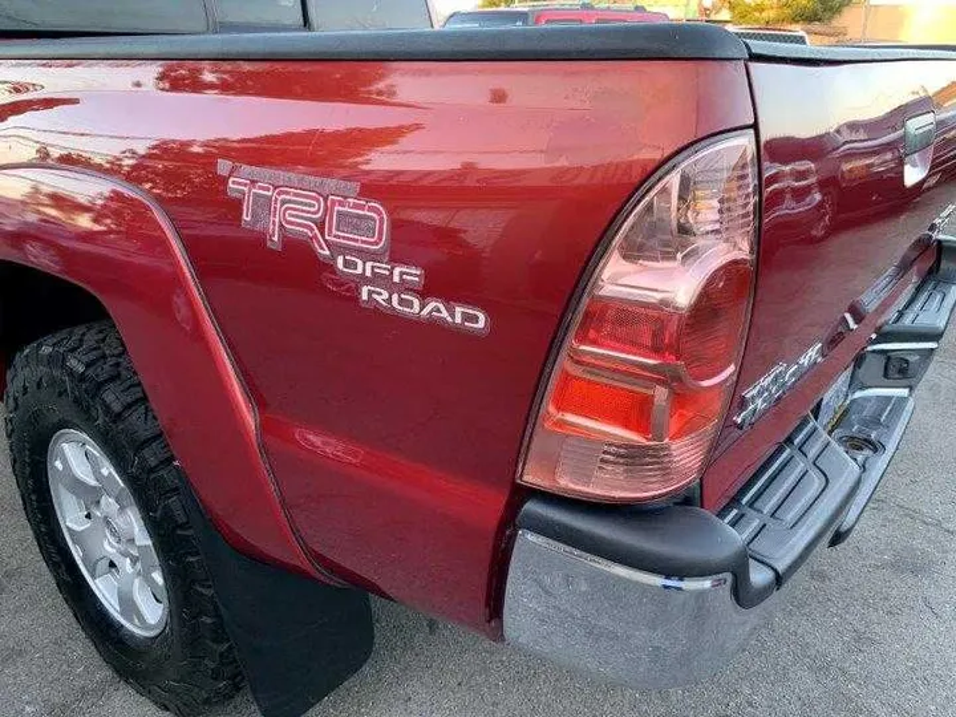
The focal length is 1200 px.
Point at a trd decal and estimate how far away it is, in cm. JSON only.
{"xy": [341, 239], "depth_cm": 149.3}
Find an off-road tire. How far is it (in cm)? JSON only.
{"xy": [154, 483], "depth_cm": 184.1}
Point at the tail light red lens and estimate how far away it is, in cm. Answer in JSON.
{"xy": [653, 337], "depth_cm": 137.9}
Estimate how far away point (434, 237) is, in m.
1.431
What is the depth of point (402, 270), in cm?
145.6
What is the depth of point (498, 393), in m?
1.456
